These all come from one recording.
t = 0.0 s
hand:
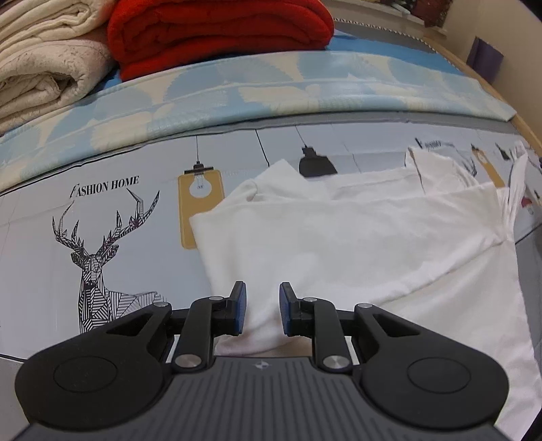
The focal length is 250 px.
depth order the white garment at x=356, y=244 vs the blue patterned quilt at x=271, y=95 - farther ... the blue patterned quilt
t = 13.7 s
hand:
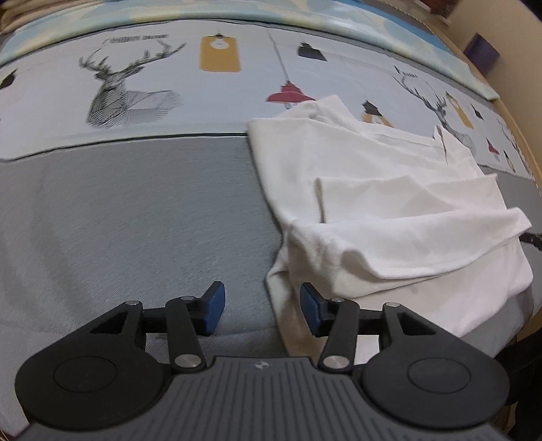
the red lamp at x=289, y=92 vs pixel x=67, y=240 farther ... the red lamp at x=289, y=92
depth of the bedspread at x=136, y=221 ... 210 mm
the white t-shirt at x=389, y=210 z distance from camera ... 255 mm
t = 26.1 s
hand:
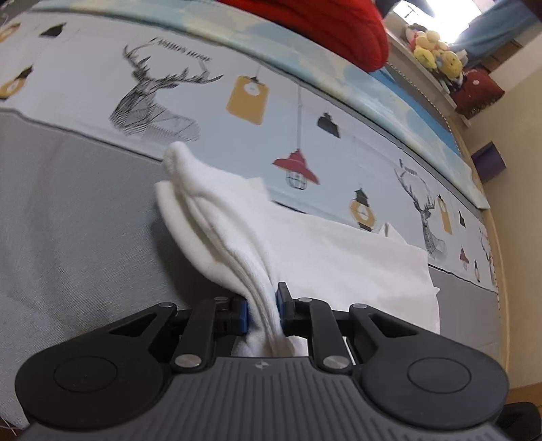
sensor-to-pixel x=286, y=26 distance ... 583 mm
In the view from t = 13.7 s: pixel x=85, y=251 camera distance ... 188 mm
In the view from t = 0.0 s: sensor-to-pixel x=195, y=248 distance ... 284 mm
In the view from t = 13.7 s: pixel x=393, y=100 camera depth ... 382 mm
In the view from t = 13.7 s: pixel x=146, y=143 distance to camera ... 242 mm
